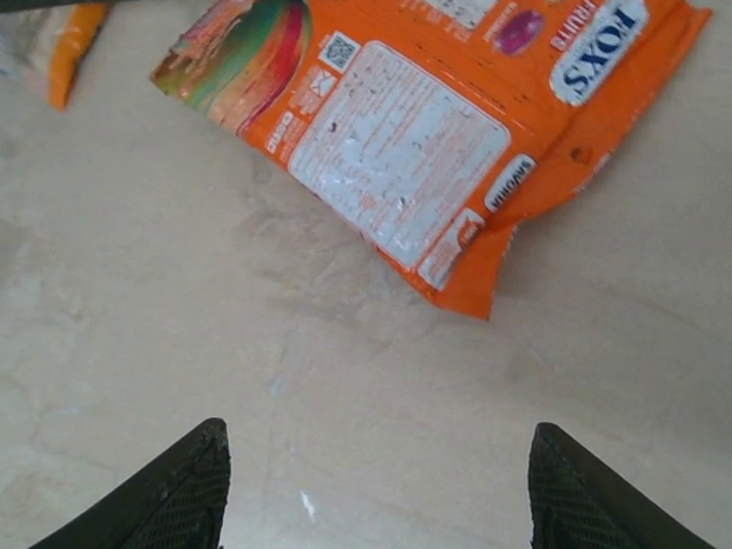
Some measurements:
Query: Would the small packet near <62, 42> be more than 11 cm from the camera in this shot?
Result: yep
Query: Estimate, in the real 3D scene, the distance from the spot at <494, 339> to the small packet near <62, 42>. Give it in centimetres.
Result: 24.2 cm
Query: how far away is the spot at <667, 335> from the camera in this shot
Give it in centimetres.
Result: 17.5 cm
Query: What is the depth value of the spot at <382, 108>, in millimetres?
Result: 189 mm
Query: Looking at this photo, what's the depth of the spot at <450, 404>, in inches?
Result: 7.5 in
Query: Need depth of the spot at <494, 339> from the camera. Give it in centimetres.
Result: 19.0 cm
